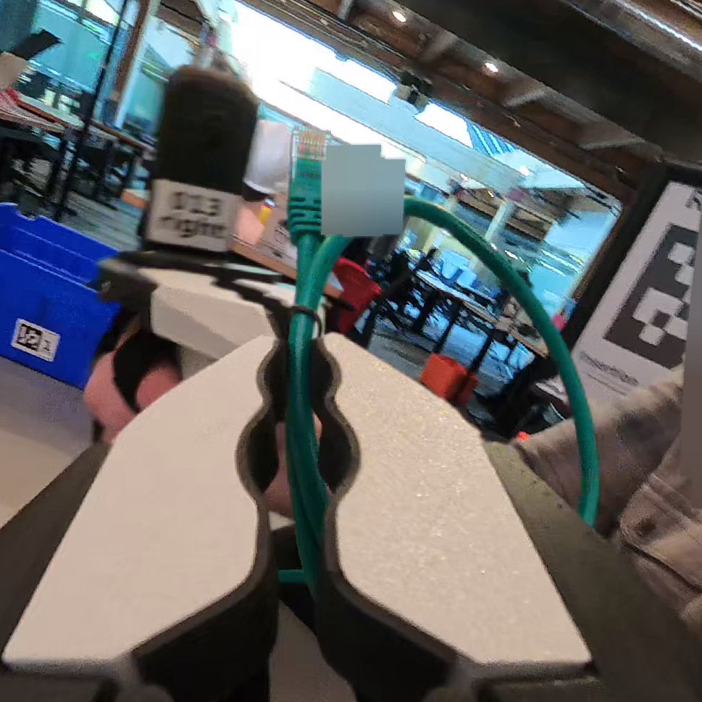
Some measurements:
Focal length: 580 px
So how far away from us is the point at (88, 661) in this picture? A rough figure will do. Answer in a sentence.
The camera sees the point at (88, 661) at a depth of 6 centimeters.
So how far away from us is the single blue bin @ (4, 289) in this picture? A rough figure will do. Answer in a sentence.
The camera sees the single blue bin @ (4, 289) at a depth of 52 centimeters.
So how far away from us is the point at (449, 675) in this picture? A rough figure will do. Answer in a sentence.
The camera sees the point at (449, 675) at a depth of 6 centimeters.
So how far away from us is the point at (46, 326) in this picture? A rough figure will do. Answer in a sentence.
The camera sees the point at (46, 326) at a depth of 53 centimeters.
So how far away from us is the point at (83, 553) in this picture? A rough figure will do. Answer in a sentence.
The camera sees the point at (83, 553) at a depth of 7 centimeters.
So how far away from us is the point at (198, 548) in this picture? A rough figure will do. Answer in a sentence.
The camera sees the point at (198, 548) at a depth of 7 centimeters.
